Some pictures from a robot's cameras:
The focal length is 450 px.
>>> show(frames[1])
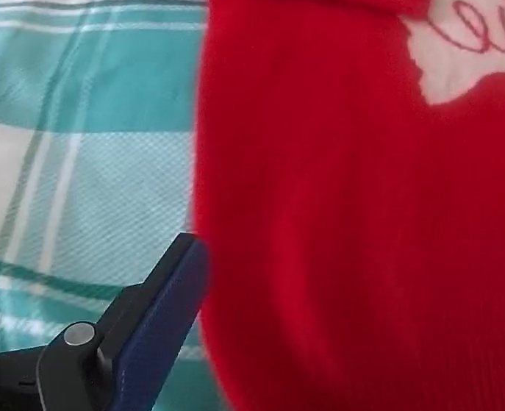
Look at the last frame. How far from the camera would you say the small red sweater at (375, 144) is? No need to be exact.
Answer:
21 cm
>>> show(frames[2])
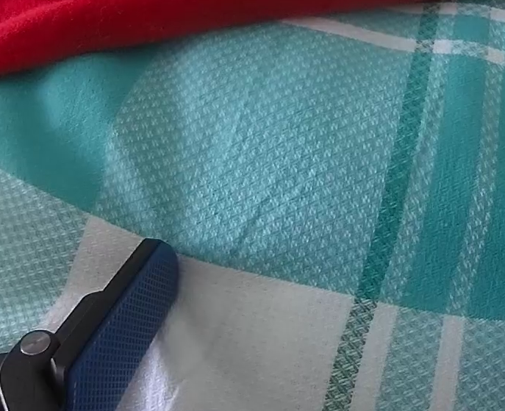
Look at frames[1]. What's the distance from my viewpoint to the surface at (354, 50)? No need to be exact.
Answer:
23 cm
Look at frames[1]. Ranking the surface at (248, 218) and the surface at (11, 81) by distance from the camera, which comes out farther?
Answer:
the surface at (11, 81)
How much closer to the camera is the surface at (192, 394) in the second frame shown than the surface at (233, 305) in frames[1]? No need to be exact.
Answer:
9 cm
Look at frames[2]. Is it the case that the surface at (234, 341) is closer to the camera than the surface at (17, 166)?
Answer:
yep
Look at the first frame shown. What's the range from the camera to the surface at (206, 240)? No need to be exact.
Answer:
19 cm
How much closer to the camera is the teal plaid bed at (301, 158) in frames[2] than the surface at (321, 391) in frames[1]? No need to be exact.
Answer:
6 cm
